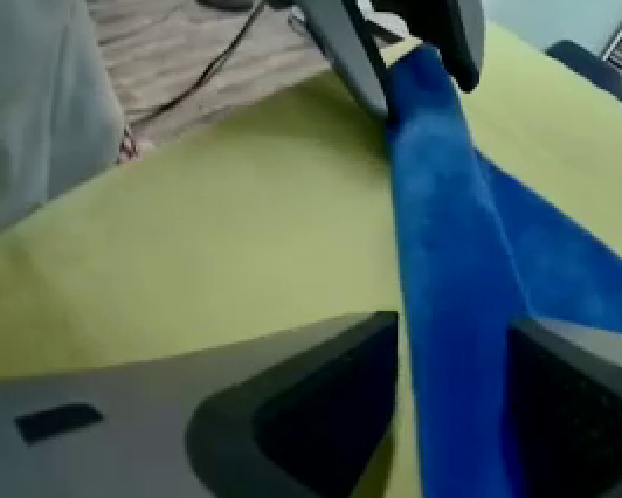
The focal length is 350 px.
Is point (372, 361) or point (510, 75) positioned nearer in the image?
point (372, 361)

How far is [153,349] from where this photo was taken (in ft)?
0.357

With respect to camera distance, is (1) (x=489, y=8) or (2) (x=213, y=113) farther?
(1) (x=489, y=8)

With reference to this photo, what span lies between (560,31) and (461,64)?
7.547 ft

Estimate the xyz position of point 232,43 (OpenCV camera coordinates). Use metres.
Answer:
(-0.486, -1.050, 1.767)

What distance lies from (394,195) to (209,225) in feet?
0.265

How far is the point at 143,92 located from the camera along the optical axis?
4.580 feet

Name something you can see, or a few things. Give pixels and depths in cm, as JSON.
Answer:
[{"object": "towel", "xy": [454, 314], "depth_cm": 12.3}]

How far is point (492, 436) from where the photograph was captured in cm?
10.5

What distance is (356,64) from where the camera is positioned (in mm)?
171

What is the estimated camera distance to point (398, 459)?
4.33 inches

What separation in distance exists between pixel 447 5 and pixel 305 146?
11.5 centimetres

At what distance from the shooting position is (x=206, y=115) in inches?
55.42

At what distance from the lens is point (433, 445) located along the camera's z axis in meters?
0.112

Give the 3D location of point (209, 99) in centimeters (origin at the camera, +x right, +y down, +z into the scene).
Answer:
(-45.8, -59.7, 147.2)

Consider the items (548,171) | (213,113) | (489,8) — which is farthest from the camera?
(489,8)

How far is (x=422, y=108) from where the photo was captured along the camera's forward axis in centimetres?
17.2

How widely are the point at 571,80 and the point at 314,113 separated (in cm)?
53.0
